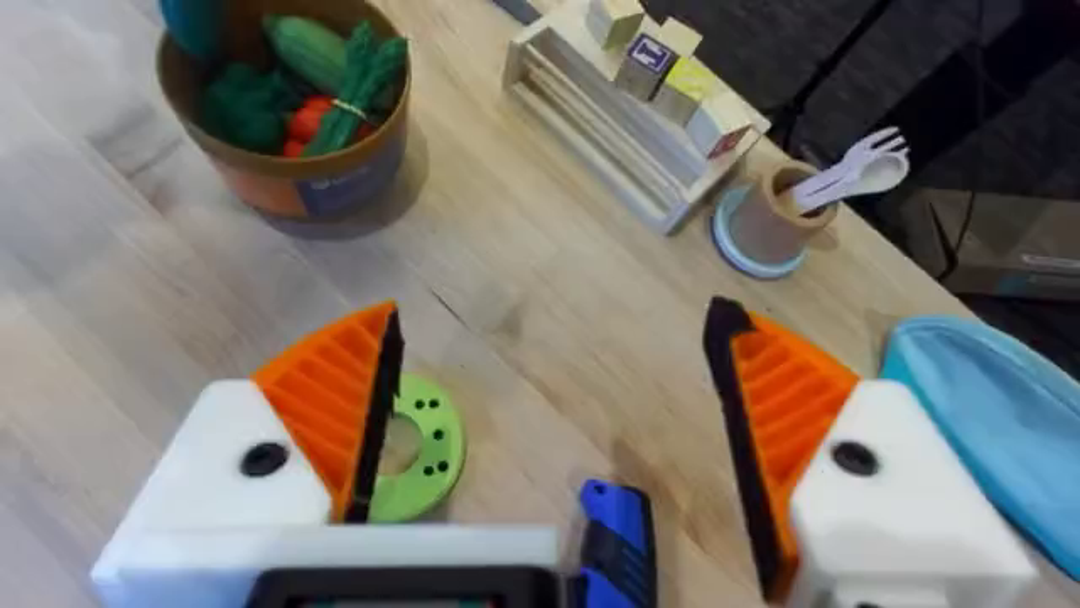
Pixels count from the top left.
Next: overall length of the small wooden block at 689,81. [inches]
1.7 in
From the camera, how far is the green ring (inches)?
14.5 in
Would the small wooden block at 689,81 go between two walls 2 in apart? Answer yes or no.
yes
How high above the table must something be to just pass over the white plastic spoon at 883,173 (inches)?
4.4 in
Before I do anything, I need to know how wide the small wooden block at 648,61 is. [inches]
1.2 in
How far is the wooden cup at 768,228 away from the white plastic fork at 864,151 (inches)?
3.2 in
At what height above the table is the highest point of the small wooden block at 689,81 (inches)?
3.2 in
